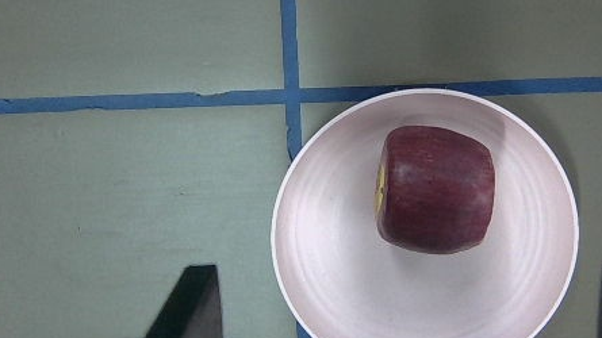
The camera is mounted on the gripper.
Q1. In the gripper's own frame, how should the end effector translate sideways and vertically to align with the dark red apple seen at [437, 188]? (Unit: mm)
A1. It's 25 millimetres right and 34 millimetres down.

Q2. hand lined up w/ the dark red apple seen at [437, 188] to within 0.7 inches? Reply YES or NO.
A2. NO

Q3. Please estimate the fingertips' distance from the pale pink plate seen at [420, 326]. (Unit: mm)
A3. Close to 297 millimetres.

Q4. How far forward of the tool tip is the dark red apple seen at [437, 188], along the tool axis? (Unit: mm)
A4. 186 millimetres.

